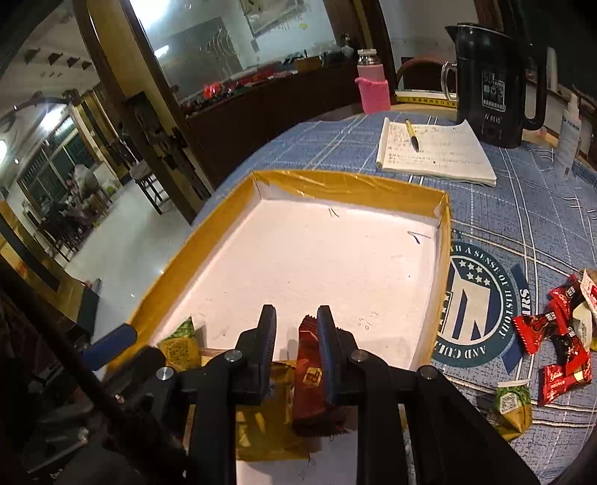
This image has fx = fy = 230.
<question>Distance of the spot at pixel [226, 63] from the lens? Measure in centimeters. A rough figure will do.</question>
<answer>It's roughly 93cm from the lens.</answer>
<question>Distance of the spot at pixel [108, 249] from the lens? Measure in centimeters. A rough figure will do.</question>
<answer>It's roughly 214cm from the lens.</answer>
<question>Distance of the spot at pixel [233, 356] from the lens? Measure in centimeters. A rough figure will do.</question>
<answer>It's roughly 7cm from the lens.</answer>
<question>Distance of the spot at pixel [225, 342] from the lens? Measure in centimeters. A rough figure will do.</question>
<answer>It's roughly 18cm from the lens.</answer>
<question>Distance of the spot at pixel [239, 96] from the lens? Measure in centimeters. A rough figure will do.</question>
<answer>It's roughly 95cm from the lens.</answer>
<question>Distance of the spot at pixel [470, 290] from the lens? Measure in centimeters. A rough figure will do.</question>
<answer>It's roughly 15cm from the lens.</answer>
